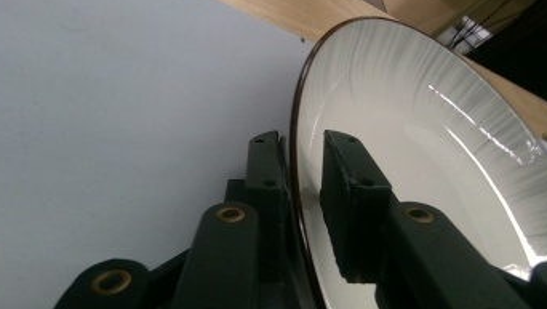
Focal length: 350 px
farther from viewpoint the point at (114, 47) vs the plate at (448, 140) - the plate at (448, 140)
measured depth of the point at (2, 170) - 7.9 centimeters
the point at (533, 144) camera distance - 18.5 centimeters
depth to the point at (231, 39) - 14.2 centimeters
